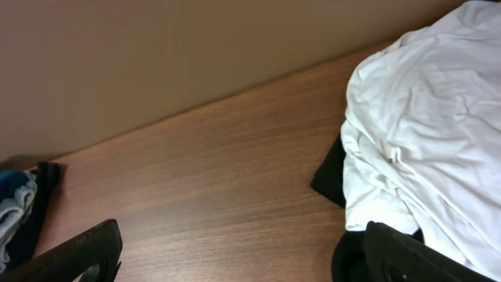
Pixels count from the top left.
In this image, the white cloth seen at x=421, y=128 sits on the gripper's right.
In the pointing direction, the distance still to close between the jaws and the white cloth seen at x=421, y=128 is 21.3 centimeters.
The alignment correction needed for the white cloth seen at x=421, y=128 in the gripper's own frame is 20.9 centimeters to the right and 4.2 centimeters down.
